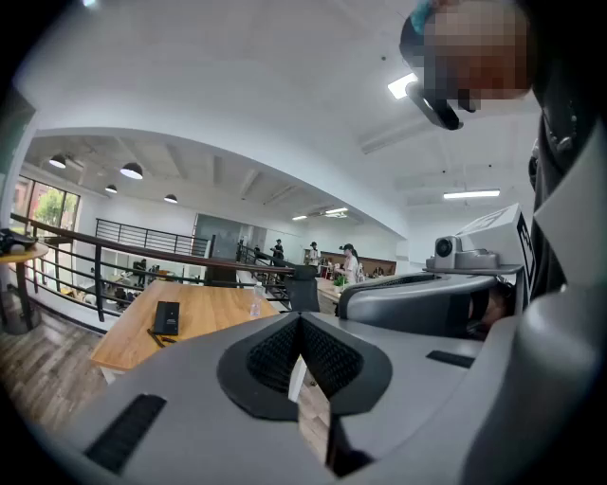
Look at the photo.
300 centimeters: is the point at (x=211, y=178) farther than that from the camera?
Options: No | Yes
Yes
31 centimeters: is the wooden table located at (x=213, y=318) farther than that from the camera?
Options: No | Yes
Yes
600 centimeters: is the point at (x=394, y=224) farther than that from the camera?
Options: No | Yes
No
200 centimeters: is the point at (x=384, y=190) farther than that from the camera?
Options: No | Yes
Yes
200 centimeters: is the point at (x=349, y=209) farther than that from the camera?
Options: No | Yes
Yes
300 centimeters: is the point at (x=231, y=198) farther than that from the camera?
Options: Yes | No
Yes
